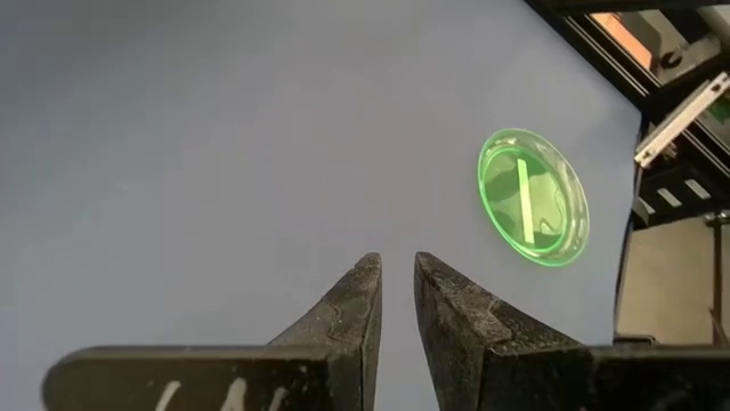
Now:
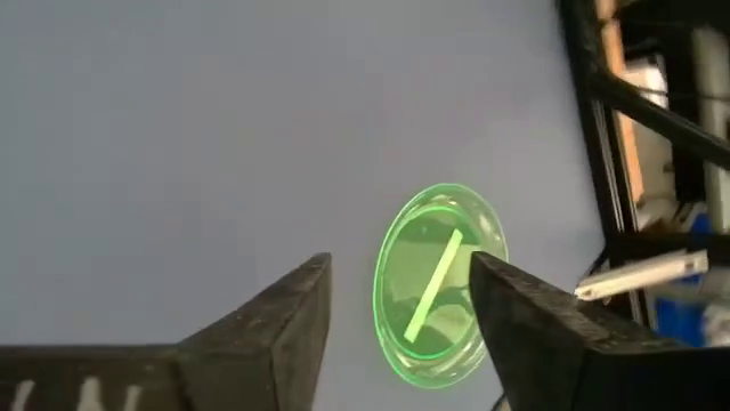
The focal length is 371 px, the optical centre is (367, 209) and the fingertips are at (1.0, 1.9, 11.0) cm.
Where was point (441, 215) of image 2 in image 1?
[504, 154]
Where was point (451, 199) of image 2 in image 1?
[506, 140]
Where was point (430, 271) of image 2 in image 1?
[517, 192]
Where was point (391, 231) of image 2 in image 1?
[480, 177]
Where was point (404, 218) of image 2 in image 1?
[483, 166]
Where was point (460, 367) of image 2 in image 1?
[577, 238]
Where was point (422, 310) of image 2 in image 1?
[527, 221]
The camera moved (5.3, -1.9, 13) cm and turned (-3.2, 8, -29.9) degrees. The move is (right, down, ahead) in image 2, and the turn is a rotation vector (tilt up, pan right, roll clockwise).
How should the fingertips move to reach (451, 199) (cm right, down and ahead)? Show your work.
Match in image 1: (506, 140)
Lens distortion: small, but the point shifts too little to triangulate reliably
Estimated depth ~ 30.1 cm
Right of the camera = (x - centre x) * depth / focal length = (451 - 367) * 30.1 / 371 = 6.8 cm
Down from the camera = (y - centre y) * depth / focal length = (199 - 209) * 30.1 / 371 = -0.8 cm
Offset = (right, down, depth) - fingertips = (6.8, -0.8, 30.1) - (1.0, 1.9, 11.0) = (5.8, -2.7, 19.1) cm
Between the fingers? no
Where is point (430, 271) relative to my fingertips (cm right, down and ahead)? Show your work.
Match in image 1: (517, 192)
Lens distortion: small
Without the rotation = (517, 192) rotated by (3.2, -8, 29.9) degrees = (456, 234)
Disparity in y = 234 - 271 = -37 px
Pixels from centre = 234 - 209 = 25 px
Depth = (focal length * move down - pixels from centre * move ahead) / disparity = (371 * (-1.9) - 25 * 13) / (-37) = (-704.9 - 325) / (-37) = -1029.9 / (-37) = 27.8 cm
Right of the camera = (x - centre x) * depth / focal length = (430 - 367) * 27.8 / 371 = 4.7 cm
Down from the camera = (y - centre y) * depth / focal length = (271 - 209) * 27.8 / 371 = 4.6 cm
Offset = (right, down, depth) - fingertips = (4.7, 4.6, 27.8) - (1.0, 1.9, 11.0) = (3.7, 2.7, 16.8) cm
Between the fingers? no
